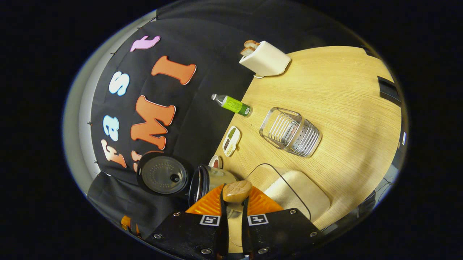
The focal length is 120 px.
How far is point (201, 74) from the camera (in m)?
0.650
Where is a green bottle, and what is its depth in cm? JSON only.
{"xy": [229, 103], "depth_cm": 51.4}
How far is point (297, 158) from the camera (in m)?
0.256
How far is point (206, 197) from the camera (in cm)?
10.2
